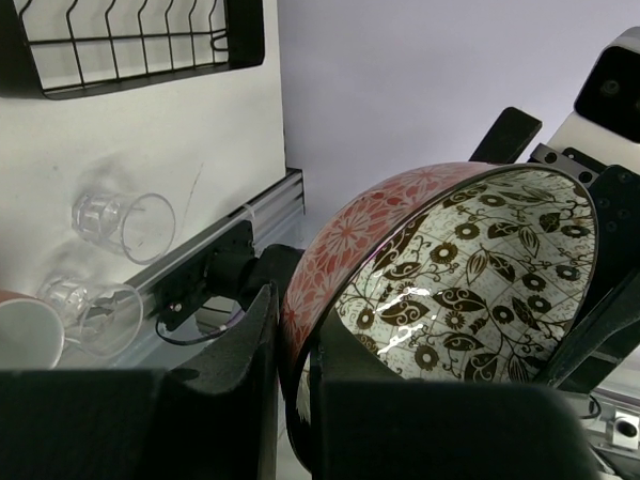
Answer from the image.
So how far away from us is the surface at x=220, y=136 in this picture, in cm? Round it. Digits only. 55
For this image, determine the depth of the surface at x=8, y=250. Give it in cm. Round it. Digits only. 33
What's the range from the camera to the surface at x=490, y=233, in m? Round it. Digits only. 0.16
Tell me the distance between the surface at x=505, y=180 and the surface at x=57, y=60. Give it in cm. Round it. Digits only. 36
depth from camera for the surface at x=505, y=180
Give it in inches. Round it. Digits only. 5
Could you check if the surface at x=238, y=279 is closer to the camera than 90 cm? yep
